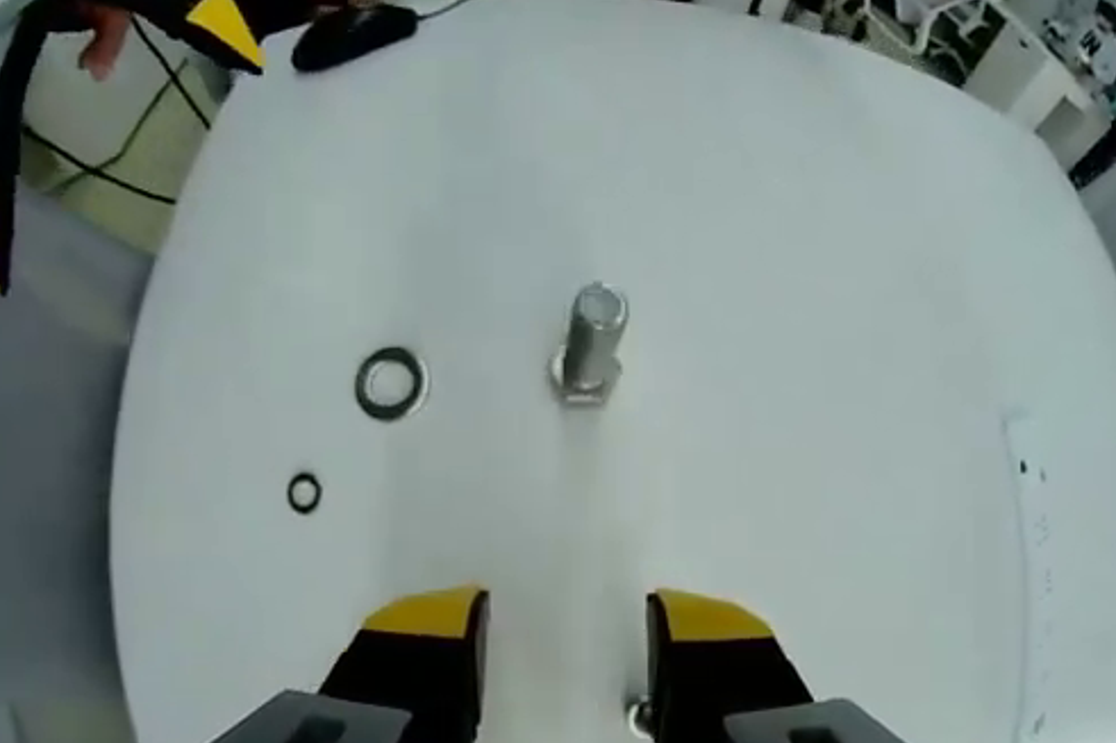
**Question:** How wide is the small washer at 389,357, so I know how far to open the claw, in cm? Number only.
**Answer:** 3.5

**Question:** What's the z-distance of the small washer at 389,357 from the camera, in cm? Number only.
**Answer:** 21.9

